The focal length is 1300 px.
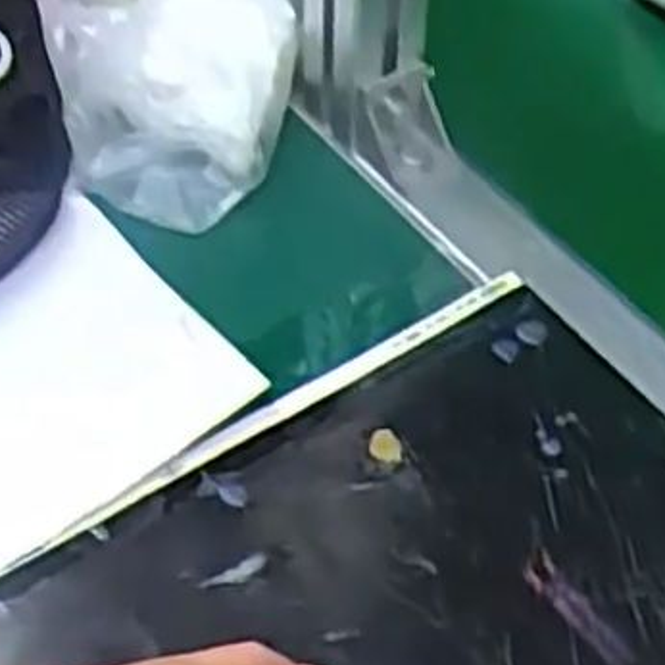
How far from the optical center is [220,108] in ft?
1.909

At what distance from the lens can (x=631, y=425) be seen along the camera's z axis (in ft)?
1.639

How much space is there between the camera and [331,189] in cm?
59.6

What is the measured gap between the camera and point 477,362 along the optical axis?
52.8 centimetres

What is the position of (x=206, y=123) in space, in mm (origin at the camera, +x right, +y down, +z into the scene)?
(-56, -93, 585)

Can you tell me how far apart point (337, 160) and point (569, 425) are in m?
0.178

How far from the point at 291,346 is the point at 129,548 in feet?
0.382

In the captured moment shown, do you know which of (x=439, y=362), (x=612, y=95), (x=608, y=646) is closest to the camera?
(x=608, y=646)

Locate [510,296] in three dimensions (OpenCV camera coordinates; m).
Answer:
(0.076, -0.015, 0.550)

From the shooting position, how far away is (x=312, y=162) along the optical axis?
0.607 meters

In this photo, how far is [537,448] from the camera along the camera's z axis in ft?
1.619

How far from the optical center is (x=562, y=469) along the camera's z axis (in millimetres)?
487

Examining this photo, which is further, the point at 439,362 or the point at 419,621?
the point at 439,362

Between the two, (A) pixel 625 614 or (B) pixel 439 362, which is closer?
(A) pixel 625 614

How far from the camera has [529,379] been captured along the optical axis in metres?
0.520

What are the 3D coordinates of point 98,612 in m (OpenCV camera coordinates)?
(-0.083, 0.099, 0.457)

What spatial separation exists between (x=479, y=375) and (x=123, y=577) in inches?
6.38

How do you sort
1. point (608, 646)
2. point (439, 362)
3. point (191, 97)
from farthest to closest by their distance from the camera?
point (191, 97)
point (439, 362)
point (608, 646)

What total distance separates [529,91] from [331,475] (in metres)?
0.269

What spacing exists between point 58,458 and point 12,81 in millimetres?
168

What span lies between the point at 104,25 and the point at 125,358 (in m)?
0.157

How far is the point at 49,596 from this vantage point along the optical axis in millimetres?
460

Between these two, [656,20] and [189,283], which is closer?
[189,283]
